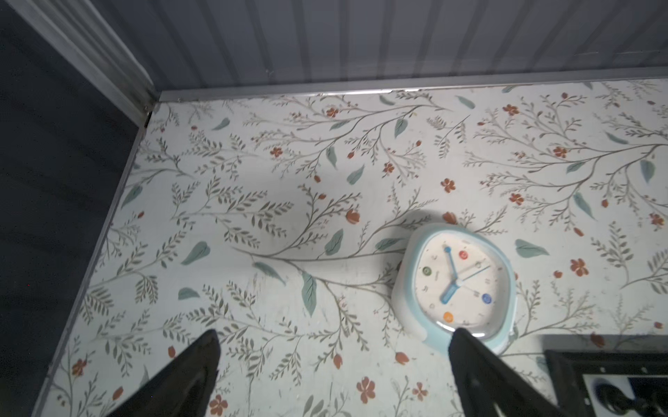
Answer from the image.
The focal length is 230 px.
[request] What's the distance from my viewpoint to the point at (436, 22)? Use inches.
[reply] ~11.9 inches.
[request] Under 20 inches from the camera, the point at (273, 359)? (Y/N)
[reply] Y.
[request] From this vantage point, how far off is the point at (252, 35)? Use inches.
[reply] ~12.3 inches.
